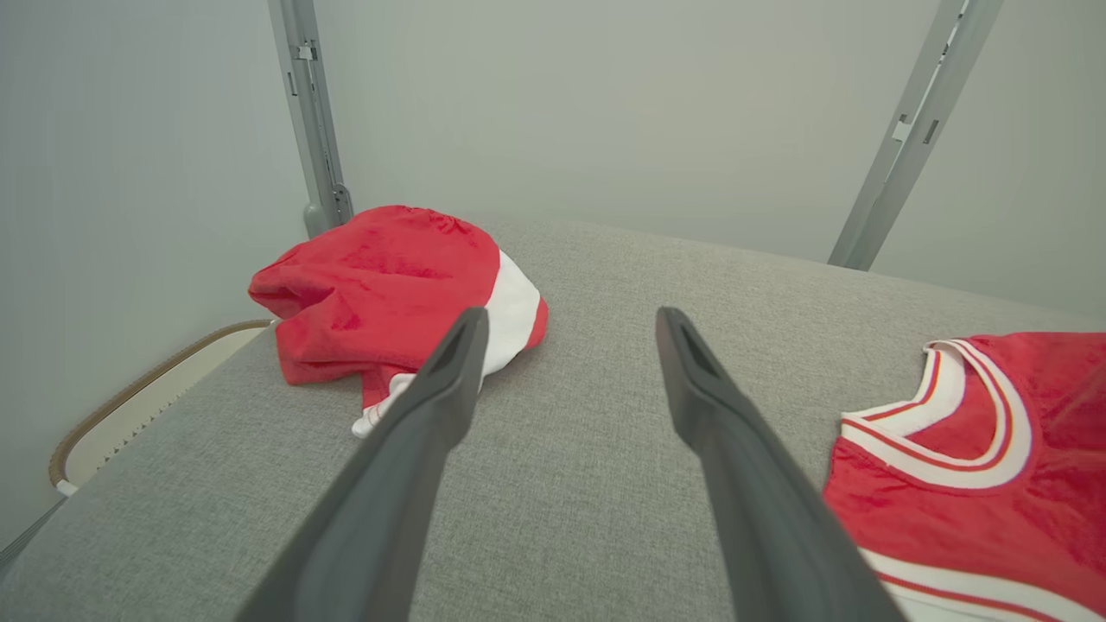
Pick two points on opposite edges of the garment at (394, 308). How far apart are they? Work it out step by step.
Physical size ~ 18.0 cm
Edge pixels: (281, 364), (505, 254)
Size in pixels = sqrt((505 - 281)**2 + (364 - 254)**2) = 250 px
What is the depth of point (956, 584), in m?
0.169
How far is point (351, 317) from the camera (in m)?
0.247
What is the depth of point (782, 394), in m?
0.264
